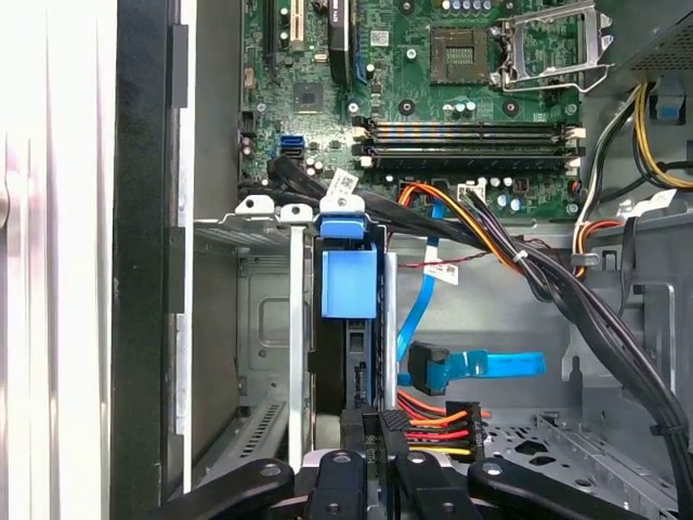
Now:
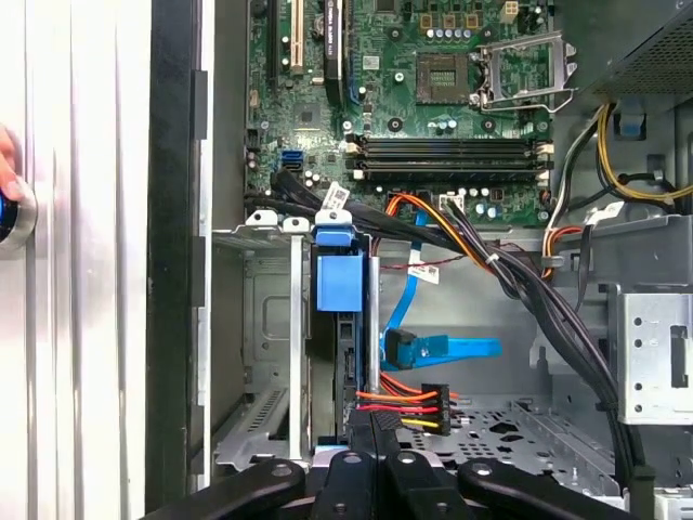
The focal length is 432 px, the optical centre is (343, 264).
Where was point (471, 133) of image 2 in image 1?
[491, 117]
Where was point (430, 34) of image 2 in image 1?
[446, 5]
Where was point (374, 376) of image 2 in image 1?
[390, 393]
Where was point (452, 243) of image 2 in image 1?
[474, 238]
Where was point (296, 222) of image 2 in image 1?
[296, 210]
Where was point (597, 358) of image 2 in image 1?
[649, 370]
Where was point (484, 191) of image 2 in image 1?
[507, 180]
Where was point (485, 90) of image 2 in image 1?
[507, 68]
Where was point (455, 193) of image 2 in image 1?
[475, 182]
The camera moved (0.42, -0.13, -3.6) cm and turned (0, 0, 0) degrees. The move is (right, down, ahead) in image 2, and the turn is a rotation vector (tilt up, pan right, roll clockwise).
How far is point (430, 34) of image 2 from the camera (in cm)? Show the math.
Same point in image 1: (446, 5)
Lens distortion: small
Corrected for the turn = (446, 5) rotated by (0, 0, 0) degrees = (446, 5)
Parallax in y = 5 - 34 = -29 px
Pixels from centre = 5 - 264 = -259 px
Depth = (focal length × move down - pixels from centre × move ahead) / parallax = (432 × (-0.13) - (-259) × (-3.6)) / (-29) = (-56.16 - 932.4) / (-29) = -988.56 / (-29) = 34.1 cm
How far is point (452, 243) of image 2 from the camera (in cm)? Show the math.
Same point in image 1: (474, 238)
Lens distortion: small
Corrected for the turn = (474, 238) rotated by (0, 0, 0) degrees = (474, 238)
Parallax in x = 474 - 452 = 22 px
Pixels from centre = 474 - 343 = 131 px
Depth = (focal length × move right - pixels from centre × move ahead) / parallax = (432 × 0.42 - 131 × (-3.6)) / 22 = (181.44 - (-471.6)) / 22 = 653.04 / 22 = 29.7 cm
